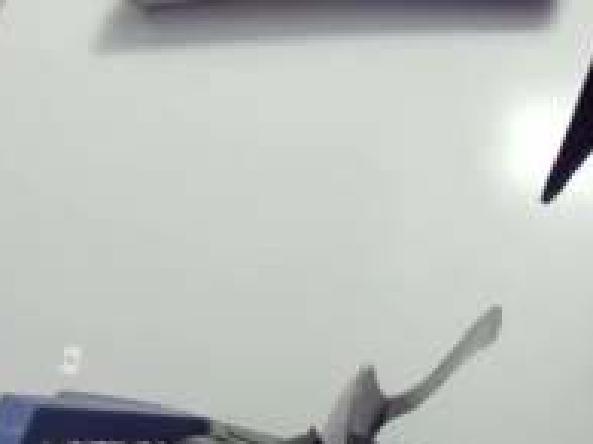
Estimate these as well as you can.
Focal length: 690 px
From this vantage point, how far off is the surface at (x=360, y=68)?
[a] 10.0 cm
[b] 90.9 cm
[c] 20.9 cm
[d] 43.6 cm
d

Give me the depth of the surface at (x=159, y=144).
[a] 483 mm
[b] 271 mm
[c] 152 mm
a

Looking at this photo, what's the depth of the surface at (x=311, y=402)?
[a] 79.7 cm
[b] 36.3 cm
b

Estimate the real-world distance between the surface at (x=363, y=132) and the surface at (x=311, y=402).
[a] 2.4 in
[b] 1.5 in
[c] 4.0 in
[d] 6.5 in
d

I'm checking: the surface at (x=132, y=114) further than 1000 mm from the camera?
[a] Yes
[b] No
b

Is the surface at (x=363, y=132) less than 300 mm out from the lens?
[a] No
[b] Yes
a

